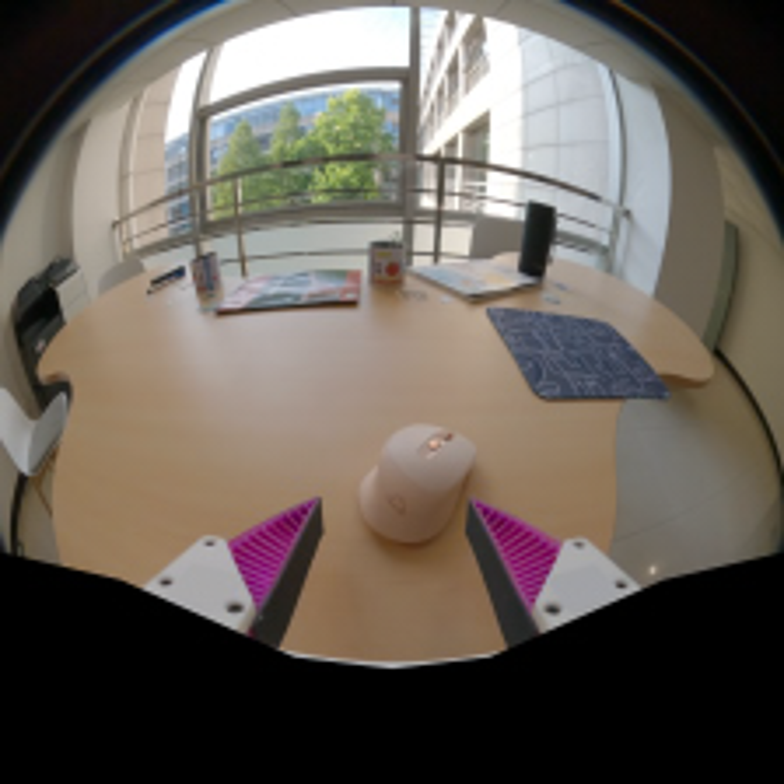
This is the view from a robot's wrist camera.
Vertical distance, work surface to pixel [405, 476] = 4.2 cm
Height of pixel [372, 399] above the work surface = 0.0 cm
